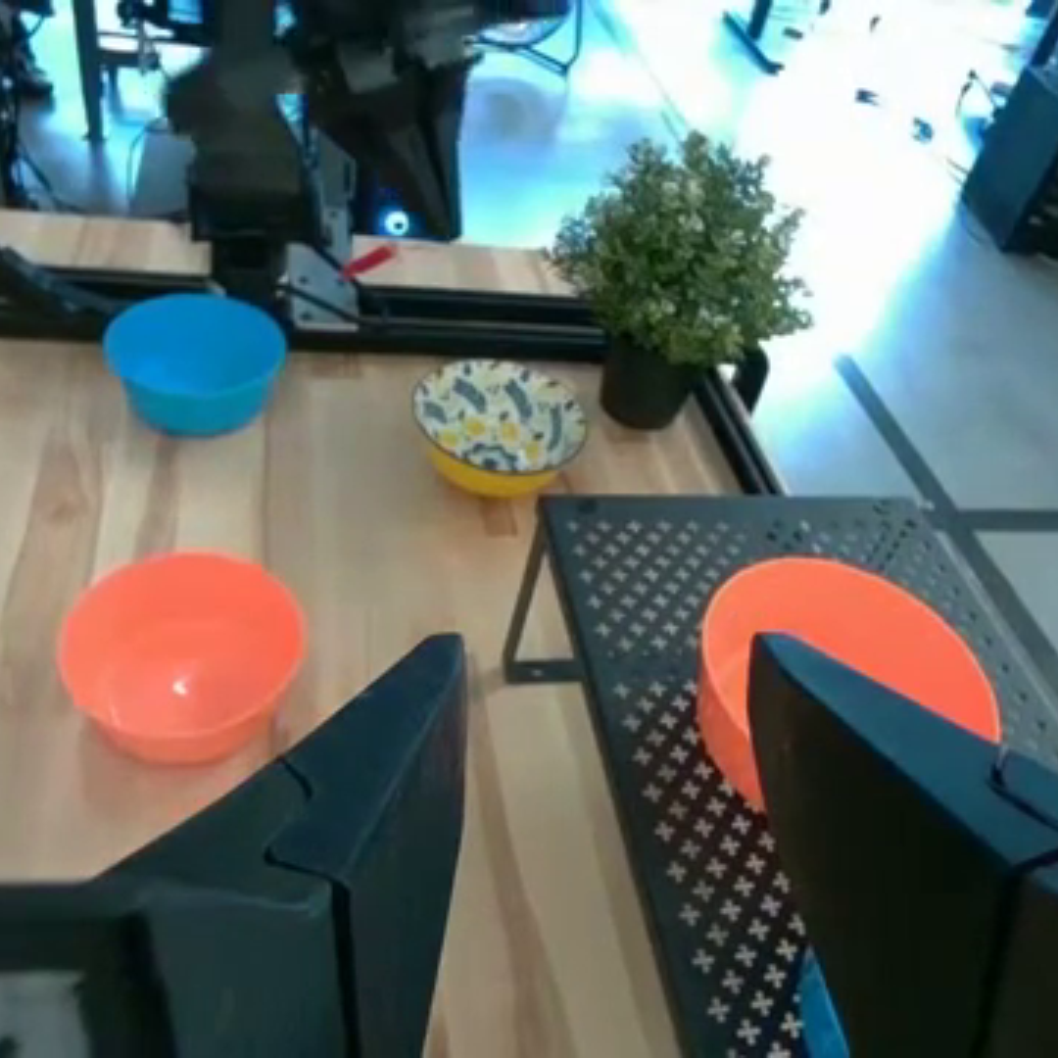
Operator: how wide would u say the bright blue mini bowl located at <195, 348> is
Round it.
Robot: 11 cm.
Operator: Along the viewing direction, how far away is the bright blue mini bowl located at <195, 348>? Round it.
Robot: 70 cm.
